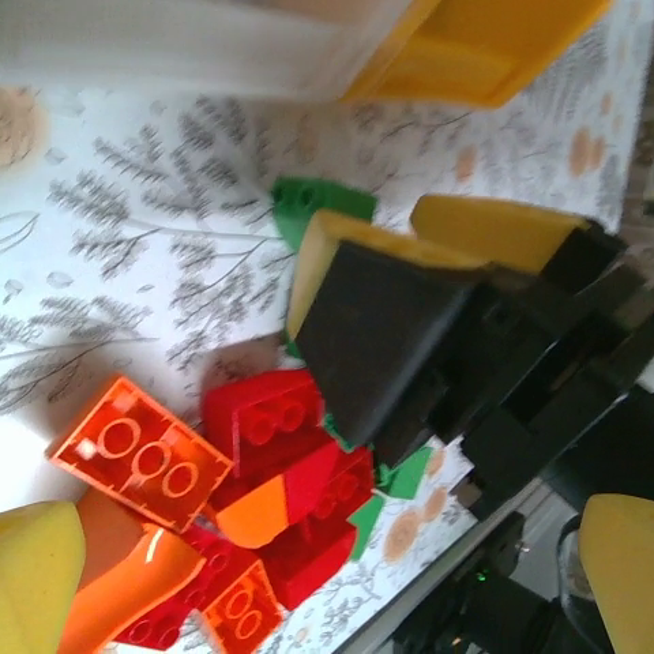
Lateral offset direction of the white container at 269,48 relative to the TCP: left or right?

left

How much lateral travel brings the tool tip in line with the longer orange lego at 130,448? I need it in inches. Digits only. Use signs: + is right.

-2.5

Give me the range from the camera to the white container. I need it in inches. Digits only.

6.0

if the hand moves 6.3in straight ahead, does it still fall short of the longer orange lego at 130,448
Write 1 for yes and 0 for no.

0

